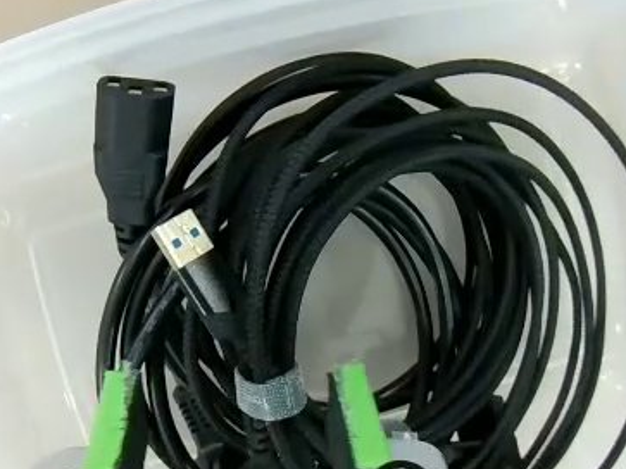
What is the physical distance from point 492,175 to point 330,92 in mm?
65

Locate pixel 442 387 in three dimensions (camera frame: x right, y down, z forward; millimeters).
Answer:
(50, 58, 232)

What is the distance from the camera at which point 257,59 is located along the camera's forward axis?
18.5cm

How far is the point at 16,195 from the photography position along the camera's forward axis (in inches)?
9.84

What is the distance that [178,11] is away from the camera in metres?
0.149

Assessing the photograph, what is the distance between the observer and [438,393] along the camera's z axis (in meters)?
0.230

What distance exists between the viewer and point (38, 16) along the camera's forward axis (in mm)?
253

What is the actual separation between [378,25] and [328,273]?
115 mm

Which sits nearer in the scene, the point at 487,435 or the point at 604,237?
the point at 487,435

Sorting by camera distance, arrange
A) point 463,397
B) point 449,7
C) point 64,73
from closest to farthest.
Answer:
point 64,73 < point 449,7 < point 463,397

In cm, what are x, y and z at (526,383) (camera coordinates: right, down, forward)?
(8.4, 5.7, 22.9)

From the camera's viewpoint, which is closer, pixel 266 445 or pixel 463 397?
pixel 266 445

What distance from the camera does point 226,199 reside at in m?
0.184

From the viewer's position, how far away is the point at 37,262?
259 millimetres

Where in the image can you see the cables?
(416,221)

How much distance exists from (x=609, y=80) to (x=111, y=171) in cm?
20.3

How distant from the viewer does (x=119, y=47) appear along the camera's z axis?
157 millimetres

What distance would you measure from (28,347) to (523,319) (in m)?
0.214
